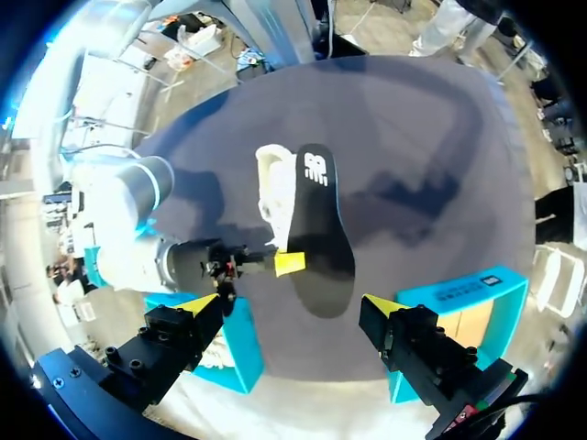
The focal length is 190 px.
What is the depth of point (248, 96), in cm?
47.1
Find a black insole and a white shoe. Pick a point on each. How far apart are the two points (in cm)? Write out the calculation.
Black insole: pixel (323, 286), depth ≈ 24.8 cm
White shoe: pixel (276, 160), depth ≈ 37.3 cm
Gap across the image ≈ 22.2 cm
Depth gap = 37.3 − 24.8 = 12.5 cm
Total distance = √(gap across the image² + depth gap²) = √(22.2² + 12.5²) = 25.5 cm
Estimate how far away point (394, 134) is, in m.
0.377
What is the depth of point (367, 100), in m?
0.385
